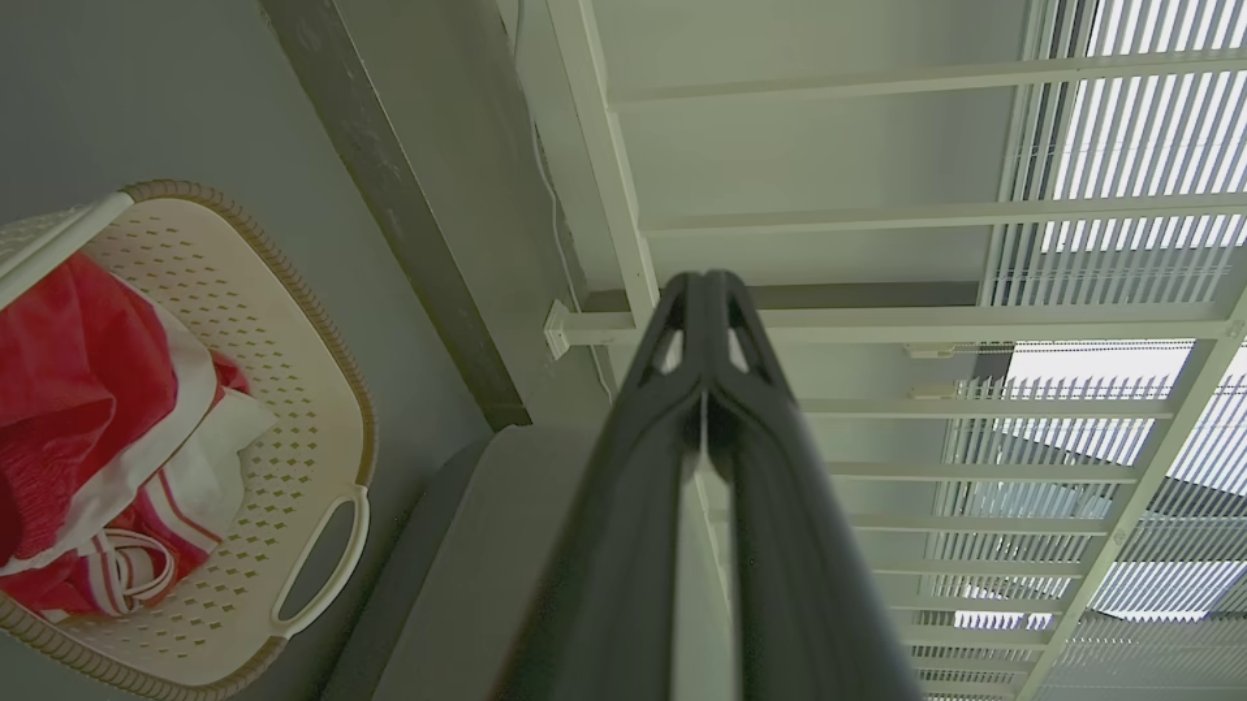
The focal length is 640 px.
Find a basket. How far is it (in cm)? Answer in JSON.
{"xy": [279, 355], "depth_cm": 48.6}
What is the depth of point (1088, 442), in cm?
111.3
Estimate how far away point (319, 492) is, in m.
0.487
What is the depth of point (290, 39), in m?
0.603
